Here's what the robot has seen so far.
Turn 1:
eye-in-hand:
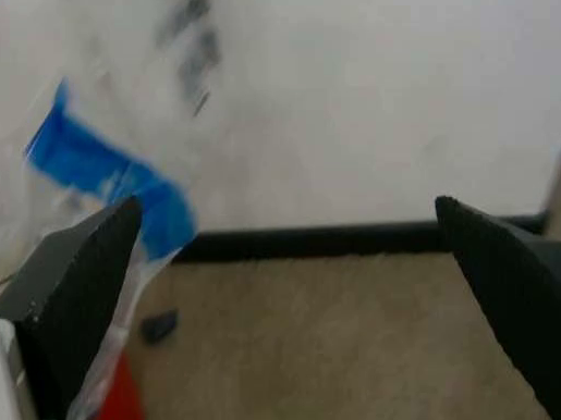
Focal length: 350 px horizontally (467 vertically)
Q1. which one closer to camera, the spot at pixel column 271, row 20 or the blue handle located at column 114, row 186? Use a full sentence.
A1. That would be the blue handle located at column 114, row 186.

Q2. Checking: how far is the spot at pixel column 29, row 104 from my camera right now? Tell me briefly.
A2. Estimated at 478 mm.

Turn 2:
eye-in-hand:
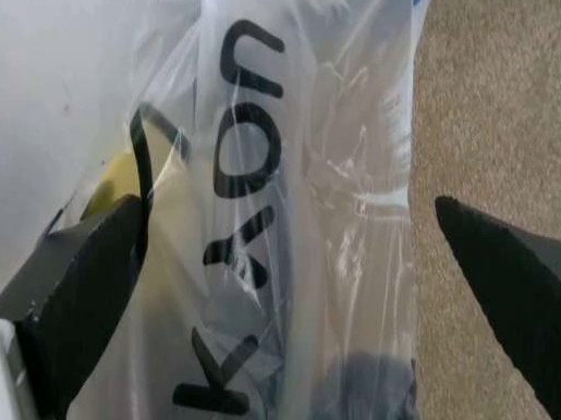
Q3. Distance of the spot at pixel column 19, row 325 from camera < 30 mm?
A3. no

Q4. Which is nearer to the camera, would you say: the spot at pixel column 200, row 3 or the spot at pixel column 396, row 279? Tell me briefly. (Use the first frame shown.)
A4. The spot at pixel column 200, row 3 is closer.

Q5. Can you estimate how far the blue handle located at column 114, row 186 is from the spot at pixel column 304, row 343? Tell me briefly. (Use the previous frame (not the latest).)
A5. About 343 mm.

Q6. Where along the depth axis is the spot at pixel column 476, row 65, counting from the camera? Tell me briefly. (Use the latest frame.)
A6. I'd say 394 mm.

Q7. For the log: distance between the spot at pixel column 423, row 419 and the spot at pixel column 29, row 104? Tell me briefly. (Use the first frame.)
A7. About 627 mm, straight-line.

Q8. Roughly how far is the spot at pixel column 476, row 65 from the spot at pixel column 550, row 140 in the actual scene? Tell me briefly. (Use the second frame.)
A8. I get 89 mm.

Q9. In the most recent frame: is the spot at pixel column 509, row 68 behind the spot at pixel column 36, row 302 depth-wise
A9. yes

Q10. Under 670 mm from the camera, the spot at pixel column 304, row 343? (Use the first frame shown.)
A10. yes

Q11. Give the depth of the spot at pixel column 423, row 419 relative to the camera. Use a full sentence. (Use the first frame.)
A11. The camera is 462 mm from the spot at pixel column 423, row 419.

